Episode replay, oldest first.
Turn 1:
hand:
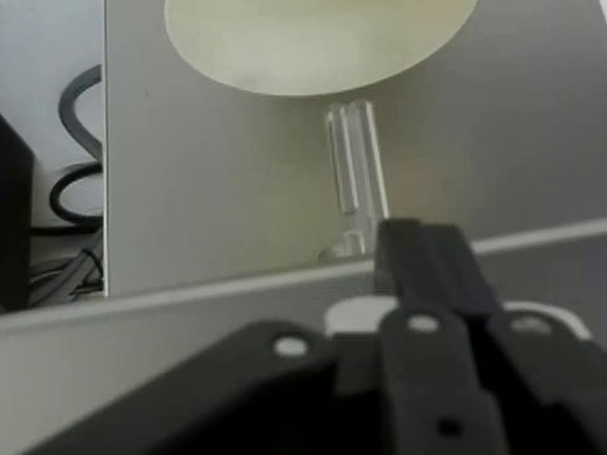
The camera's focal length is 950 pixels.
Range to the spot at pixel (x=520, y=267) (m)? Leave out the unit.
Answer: 0.203
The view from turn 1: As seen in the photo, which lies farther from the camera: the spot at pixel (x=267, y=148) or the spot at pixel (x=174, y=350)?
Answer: spot at pixel (x=267, y=148)
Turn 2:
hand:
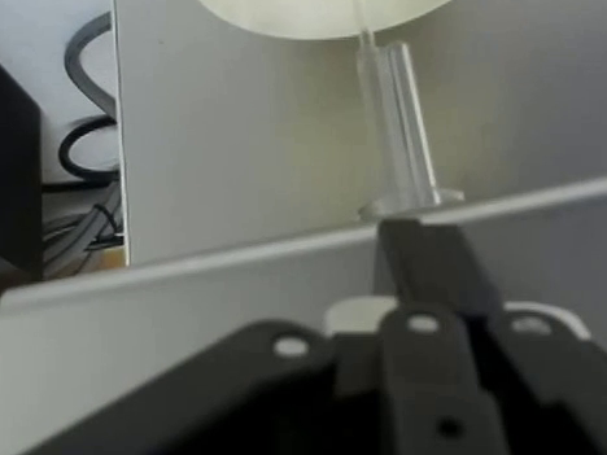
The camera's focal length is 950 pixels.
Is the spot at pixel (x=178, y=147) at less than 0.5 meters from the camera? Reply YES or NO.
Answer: YES
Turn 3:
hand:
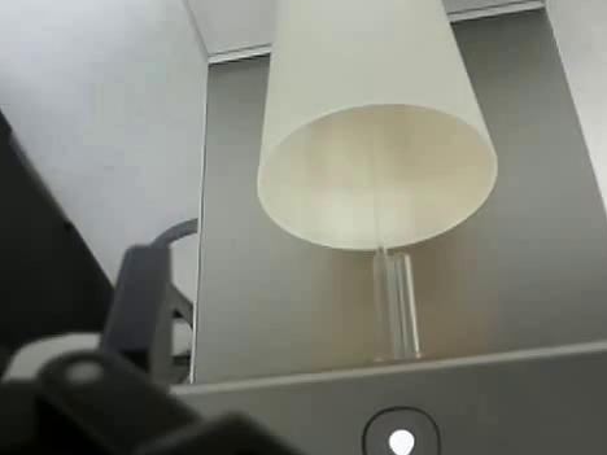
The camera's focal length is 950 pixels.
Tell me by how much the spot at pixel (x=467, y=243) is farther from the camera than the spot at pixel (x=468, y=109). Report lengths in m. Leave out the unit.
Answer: 0.075
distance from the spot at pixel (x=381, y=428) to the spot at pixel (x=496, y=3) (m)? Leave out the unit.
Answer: 0.279
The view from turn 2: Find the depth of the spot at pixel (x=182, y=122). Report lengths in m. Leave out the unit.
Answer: 0.314
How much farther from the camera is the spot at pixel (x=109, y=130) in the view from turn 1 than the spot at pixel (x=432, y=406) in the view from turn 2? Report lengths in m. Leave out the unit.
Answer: 0.240
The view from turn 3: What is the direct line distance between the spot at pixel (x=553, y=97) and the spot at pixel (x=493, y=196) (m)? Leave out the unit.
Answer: 0.063
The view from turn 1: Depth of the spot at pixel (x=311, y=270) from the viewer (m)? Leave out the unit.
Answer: 0.210
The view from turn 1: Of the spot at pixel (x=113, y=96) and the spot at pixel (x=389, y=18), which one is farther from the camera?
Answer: spot at pixel (x=113, y=96)
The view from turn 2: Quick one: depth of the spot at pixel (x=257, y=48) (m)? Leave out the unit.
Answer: 0.317
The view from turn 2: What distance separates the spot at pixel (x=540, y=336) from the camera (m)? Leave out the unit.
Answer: 0.128
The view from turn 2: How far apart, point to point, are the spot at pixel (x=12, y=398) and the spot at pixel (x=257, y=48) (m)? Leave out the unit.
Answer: 0.162
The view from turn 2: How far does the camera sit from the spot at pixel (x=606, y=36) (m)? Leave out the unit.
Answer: 0.295
